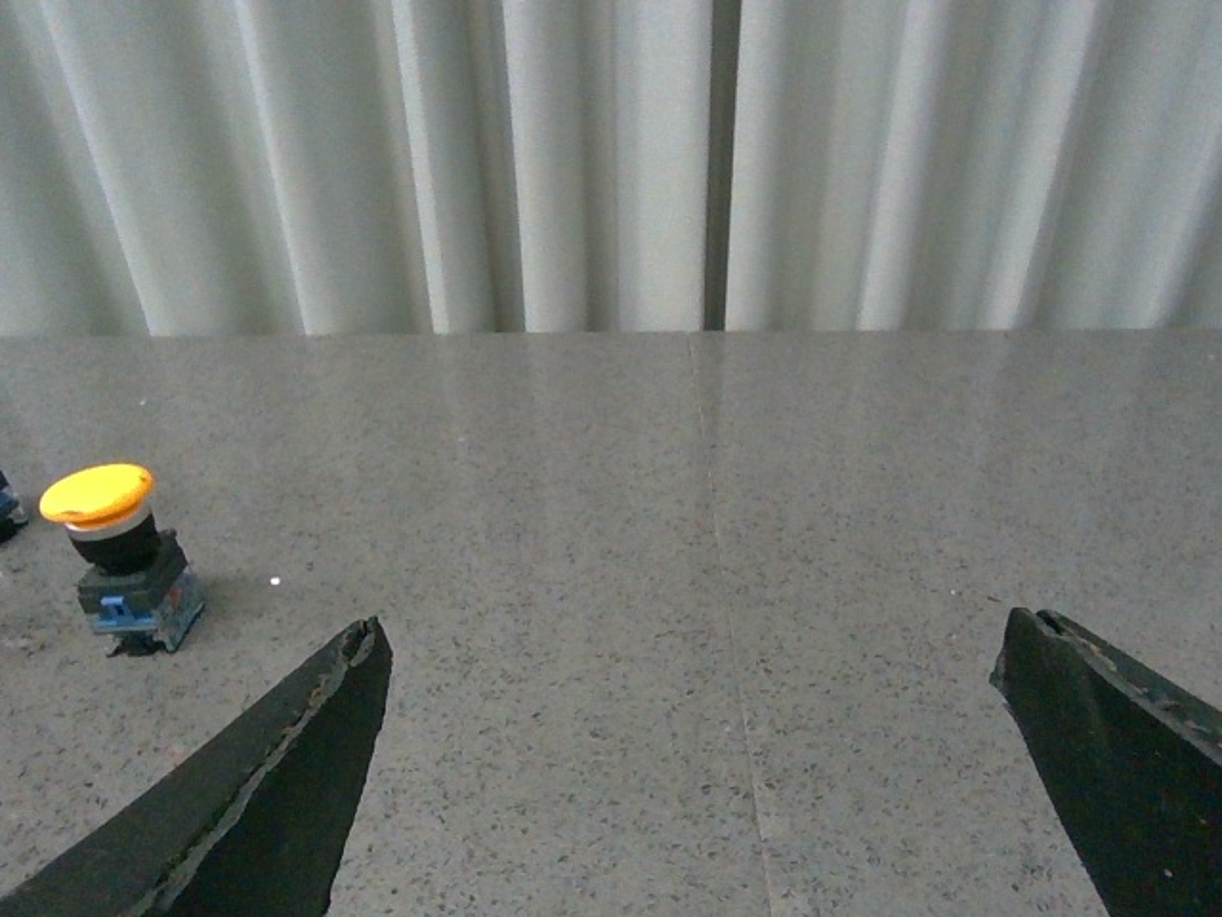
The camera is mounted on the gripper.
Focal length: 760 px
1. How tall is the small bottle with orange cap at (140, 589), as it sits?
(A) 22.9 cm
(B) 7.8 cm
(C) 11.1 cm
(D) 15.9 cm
B
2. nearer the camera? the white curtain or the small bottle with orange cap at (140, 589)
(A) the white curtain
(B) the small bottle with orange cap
B
